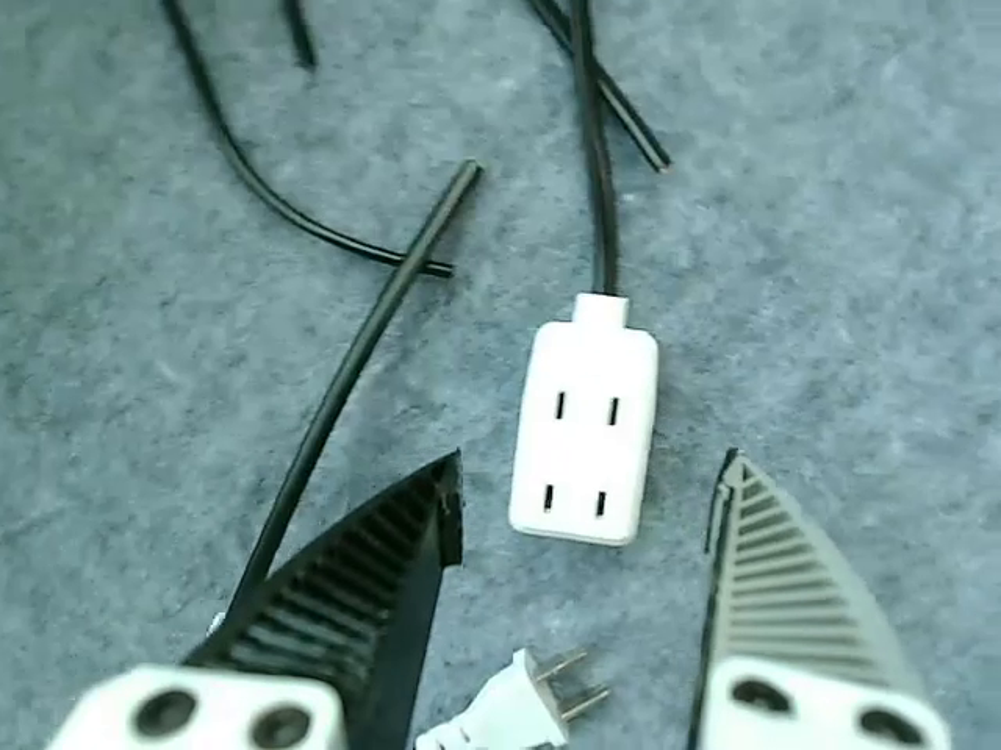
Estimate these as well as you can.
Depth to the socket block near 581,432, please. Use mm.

I'd estimate 160 millimetres.

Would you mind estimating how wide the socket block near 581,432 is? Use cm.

Around 3.0 centimetres, I'd say.

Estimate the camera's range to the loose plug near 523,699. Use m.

Roughly 0.180 metres.

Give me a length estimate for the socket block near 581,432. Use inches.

Looks like 2.2 inches.

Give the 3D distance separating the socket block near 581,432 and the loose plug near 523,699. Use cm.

Straight line: 7.3 centimetres.

